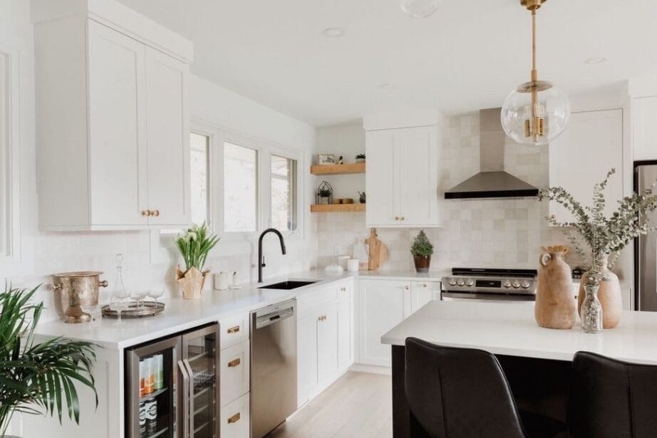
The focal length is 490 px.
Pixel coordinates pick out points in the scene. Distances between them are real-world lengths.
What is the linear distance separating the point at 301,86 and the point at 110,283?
2.02m

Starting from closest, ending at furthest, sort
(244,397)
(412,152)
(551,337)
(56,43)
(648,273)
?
(551,337) < (56,43) < (244,397) < (648,273) < (412,152)

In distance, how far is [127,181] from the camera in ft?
8.40

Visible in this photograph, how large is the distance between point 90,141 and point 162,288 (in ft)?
3.98

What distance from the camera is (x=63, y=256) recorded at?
2558 millimetres

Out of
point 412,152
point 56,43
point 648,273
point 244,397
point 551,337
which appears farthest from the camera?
point 412,152

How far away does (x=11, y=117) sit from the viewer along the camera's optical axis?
91.9 inches

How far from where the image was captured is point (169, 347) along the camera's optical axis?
89.9 inches

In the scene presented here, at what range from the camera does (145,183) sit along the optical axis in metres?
2.67

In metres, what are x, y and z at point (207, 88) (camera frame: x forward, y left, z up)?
(3.68, 0.90, 0.97)

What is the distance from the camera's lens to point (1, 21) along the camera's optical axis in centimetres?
230

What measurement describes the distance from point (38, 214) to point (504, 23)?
2627mm

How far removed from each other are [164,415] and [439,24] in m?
2.46

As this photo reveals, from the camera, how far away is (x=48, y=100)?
7.95 ft

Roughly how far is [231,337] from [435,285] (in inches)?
86.2

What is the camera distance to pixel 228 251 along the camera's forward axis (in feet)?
12.8

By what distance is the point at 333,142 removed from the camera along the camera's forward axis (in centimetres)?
534

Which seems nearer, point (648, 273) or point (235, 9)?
point (235, 9)

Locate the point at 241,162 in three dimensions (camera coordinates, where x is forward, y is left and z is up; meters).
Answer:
(4.21, 0.74, 0.49)

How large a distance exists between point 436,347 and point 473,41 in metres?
2.03

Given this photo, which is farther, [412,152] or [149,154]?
[412,152]

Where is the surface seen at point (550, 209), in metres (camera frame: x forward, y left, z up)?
(4.29, -1.95, 0.09)

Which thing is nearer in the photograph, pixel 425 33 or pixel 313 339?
pixel 425 33
